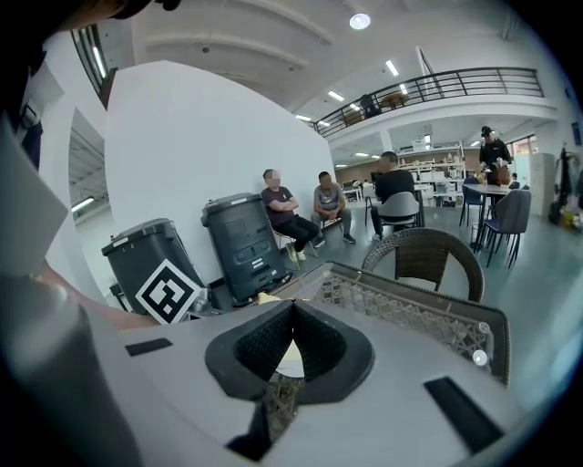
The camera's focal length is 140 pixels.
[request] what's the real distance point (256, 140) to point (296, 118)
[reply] about 1.20 m
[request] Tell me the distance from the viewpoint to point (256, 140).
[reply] about 1.84 m
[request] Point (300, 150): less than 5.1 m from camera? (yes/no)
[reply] yes
